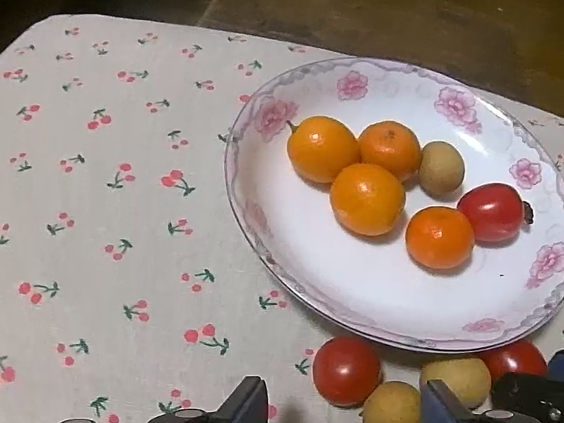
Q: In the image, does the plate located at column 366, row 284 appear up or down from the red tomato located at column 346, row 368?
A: up
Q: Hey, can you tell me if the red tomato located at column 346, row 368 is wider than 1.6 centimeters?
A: yes
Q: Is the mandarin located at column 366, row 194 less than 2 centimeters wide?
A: no
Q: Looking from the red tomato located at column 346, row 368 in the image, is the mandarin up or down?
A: up
